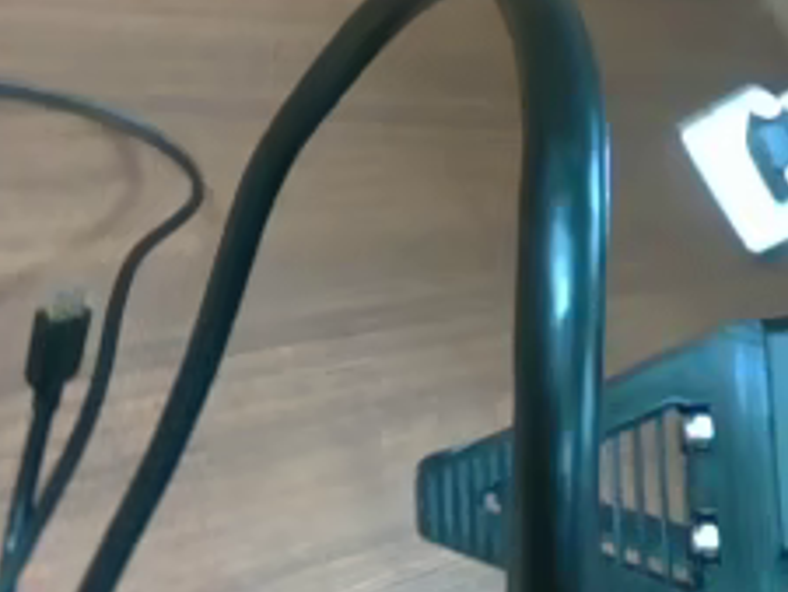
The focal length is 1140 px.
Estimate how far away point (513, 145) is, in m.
0.681
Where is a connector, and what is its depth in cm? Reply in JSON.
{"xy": [64, 317], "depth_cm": 44.3}
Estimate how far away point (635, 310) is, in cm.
66.4
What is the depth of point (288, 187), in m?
0.565
